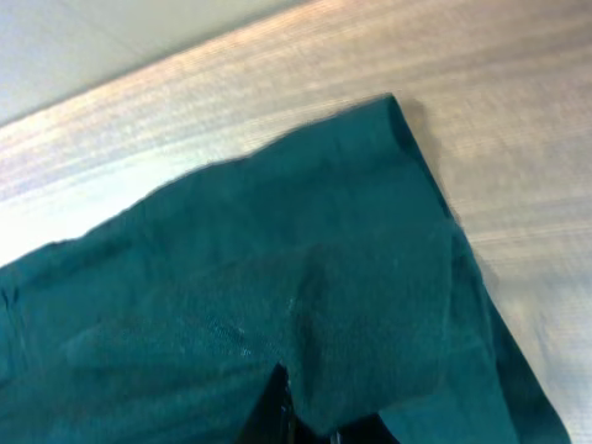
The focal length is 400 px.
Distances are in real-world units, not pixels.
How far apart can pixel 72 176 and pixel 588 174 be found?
470 mm

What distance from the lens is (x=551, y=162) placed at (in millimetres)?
259

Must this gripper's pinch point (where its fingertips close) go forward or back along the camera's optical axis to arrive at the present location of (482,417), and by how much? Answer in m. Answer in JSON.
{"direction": "forward", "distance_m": 0.142}

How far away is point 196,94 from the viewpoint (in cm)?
39.2

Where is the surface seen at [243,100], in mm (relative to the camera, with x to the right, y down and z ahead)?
(-47, -111, 369)

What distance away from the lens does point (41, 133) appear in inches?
18.59

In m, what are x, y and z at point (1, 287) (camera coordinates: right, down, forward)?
(-0.303, 0.068, 0.428)

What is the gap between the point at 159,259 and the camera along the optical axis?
367 millimetres

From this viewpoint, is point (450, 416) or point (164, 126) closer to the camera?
point (450, 416)

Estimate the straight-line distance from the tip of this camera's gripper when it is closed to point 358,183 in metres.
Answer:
0.224

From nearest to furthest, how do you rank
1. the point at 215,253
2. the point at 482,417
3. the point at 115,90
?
the point at 482,417
the point at 215,253
the point at 115,90

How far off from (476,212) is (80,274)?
36.1 centimetres

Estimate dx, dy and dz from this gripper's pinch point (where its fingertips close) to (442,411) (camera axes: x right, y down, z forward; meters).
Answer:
(0.085, 0.083, 0.147)

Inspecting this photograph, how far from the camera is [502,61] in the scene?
0.933 ft

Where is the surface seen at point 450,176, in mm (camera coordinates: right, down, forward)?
(113, -33, 284)

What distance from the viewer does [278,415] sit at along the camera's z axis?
0.063 m

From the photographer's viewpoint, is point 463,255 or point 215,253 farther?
point 215,253

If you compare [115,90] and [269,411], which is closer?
[269,411]

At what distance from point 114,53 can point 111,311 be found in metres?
0.249

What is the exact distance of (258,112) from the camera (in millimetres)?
360

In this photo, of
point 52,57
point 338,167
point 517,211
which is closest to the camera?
point 517,211

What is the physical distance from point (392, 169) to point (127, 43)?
0.284m

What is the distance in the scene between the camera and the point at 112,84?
1.450 ft

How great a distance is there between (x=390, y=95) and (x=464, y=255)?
133 millimetres

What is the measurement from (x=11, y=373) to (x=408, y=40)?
1.583ft

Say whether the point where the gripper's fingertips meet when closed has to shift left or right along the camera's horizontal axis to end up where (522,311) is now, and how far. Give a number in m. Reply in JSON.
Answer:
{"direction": "right", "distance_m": 0.142}

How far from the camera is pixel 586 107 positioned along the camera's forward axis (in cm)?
25.7
